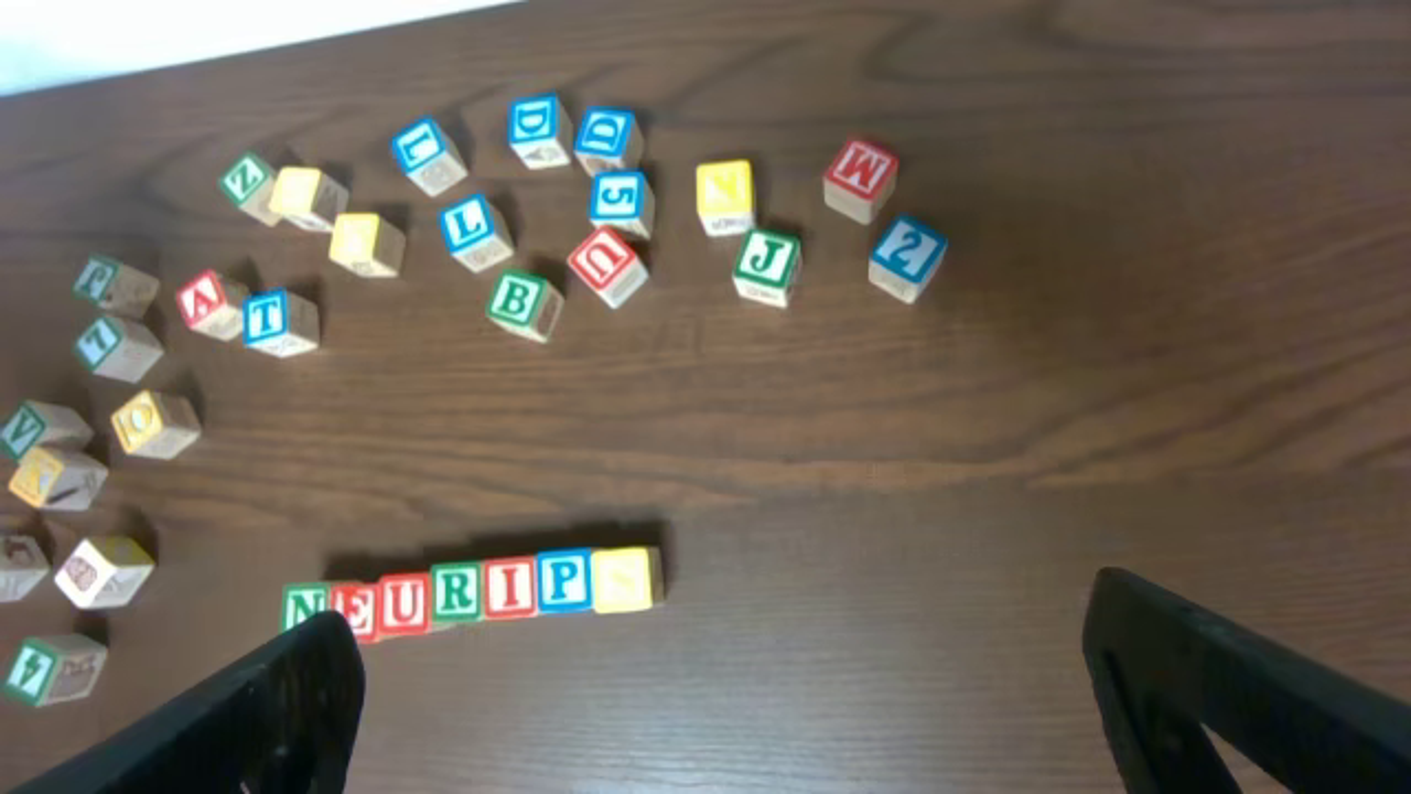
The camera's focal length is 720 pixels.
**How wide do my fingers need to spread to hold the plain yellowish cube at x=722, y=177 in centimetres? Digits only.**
3

